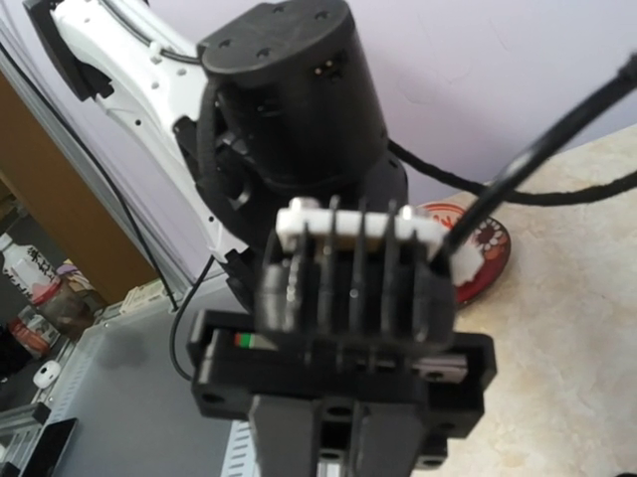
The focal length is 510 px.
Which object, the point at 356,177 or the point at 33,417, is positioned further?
the point at 33,417

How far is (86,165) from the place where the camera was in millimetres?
698

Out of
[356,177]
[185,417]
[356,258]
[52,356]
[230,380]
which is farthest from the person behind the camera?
[52,356]

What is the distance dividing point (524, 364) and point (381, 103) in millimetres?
380

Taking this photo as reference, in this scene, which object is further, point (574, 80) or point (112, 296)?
point (112, 296)

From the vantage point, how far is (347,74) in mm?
171

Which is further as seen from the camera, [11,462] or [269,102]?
[11,462]

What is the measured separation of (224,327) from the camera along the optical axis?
0.16 metres

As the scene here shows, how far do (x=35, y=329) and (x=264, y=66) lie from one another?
11.515 ft

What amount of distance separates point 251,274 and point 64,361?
0.56m

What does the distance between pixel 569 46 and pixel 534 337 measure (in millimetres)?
384

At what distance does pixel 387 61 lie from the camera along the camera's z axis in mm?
610

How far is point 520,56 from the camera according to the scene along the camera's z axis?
58.9 cm

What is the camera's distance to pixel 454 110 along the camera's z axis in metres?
0.64

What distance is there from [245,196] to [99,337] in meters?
0.72

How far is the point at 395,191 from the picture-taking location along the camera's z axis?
22.3 centimetres

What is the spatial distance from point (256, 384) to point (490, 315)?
0.37m

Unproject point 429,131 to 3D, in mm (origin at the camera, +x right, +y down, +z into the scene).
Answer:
(154, -143, 659)

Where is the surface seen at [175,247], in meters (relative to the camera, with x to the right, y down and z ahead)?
(-0.220, 0.015, 0.796)

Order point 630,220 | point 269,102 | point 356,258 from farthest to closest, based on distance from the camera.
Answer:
point 630,220
point 269,102
point 356,258

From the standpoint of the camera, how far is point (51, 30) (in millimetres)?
343

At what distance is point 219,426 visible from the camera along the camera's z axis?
20.67 inches

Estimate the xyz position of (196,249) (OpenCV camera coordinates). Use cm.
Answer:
(-18.5, 1.8, 79.3)
